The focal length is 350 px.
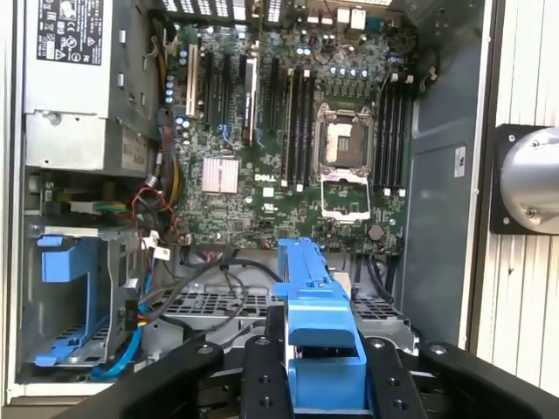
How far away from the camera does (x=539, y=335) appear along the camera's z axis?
0.535m

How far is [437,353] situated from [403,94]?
0.425m

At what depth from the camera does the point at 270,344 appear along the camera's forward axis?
0.111m

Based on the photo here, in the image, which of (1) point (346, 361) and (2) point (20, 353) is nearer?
(1) point (346, 361)

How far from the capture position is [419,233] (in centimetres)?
43.5

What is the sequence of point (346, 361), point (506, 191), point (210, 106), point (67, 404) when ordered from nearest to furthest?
point (346, 361), point (67, 404), point (210, 106), point (506, 191)

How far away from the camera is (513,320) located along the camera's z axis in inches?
20.84

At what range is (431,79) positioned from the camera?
428 millimetres

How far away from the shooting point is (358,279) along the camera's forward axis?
1.618 feet

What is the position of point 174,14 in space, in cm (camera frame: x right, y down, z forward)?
(-13.0, -24.9, 42.6)

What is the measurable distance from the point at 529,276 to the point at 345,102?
1.290ft

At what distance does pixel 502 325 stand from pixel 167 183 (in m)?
0.531

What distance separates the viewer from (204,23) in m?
0.437

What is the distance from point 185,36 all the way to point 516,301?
0.612m

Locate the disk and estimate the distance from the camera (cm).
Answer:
[316,322], 10.5 cm

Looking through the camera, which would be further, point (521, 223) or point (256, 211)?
point (521, 223)

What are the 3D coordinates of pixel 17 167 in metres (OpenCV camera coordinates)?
(-0.216, -0.039, 0.283)

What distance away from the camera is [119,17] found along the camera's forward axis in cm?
30.2
